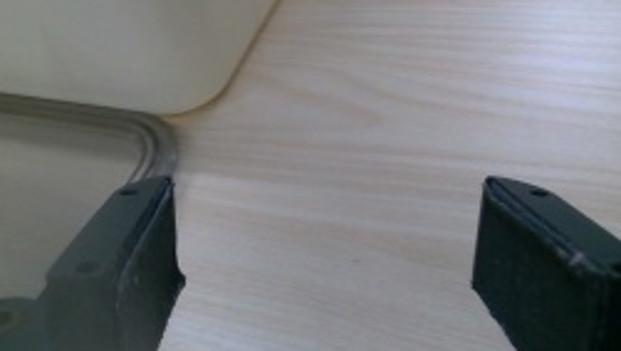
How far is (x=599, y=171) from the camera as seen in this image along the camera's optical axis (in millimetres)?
184

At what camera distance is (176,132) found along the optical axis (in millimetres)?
216

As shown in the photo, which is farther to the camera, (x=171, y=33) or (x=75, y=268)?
(x=171, y=33)

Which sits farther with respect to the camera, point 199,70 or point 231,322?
point 199,70

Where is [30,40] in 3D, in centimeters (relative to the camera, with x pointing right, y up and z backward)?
(-10.8, 5.2, -20.1)

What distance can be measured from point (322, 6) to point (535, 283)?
0.211 meters

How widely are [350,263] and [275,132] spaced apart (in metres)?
0.066

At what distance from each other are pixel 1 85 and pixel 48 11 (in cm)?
6.5

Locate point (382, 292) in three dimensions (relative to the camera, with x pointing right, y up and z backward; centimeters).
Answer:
(2.1, -3.5, -16.1)

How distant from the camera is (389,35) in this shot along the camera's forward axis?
0.245 metres

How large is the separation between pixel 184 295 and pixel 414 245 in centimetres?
7.4

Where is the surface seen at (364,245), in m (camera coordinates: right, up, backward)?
(0.017, -0.022, -0.173)

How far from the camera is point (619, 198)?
0.176m

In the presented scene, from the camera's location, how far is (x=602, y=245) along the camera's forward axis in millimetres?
76

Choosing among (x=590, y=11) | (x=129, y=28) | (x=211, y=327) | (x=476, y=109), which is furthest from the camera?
(x=590, y=11)

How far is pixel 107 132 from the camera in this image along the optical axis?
21.9 centimetres

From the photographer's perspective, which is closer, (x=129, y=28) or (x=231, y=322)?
(x=231, y=322)

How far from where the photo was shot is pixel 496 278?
3.74 inches

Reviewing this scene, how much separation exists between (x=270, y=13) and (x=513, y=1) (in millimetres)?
114

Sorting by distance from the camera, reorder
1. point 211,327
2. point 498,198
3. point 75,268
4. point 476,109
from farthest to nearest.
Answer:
point 476,109 > point 211,327 > point 498,198 > point 75,268

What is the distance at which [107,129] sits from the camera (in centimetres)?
22.0

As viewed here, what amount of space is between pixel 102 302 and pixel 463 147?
0.512 ft

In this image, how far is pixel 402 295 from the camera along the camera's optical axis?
16.0 cm
